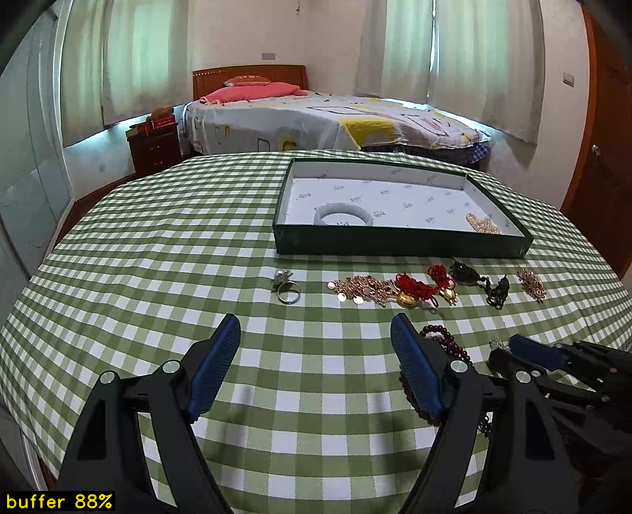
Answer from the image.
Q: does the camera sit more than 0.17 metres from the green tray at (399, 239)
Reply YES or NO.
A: YES
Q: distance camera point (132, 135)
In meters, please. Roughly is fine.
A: 1.36
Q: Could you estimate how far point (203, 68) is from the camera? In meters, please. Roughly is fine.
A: 1.68
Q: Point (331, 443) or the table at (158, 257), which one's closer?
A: point (331, 443)
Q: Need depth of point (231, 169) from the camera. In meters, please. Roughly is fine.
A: 0.44
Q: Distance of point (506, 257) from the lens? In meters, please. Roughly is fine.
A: 0.25
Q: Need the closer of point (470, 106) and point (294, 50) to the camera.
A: point (470, 106)
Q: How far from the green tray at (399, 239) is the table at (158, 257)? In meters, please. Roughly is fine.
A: 0.26
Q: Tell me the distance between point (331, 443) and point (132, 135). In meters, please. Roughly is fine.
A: 2.22
